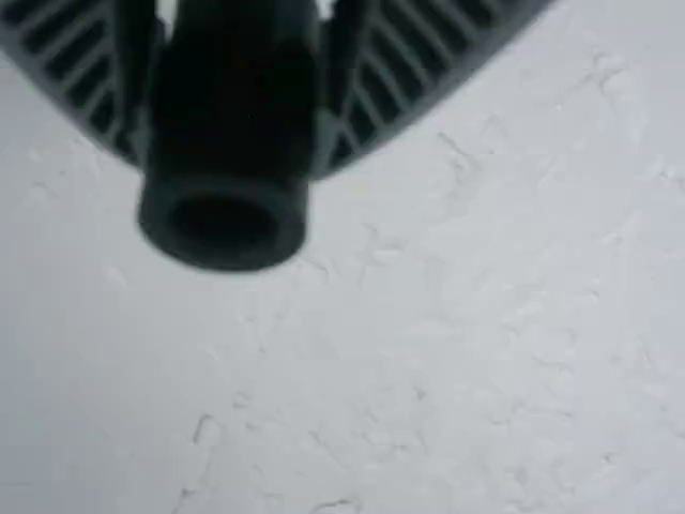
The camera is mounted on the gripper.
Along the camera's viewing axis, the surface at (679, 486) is 0.18 m out.
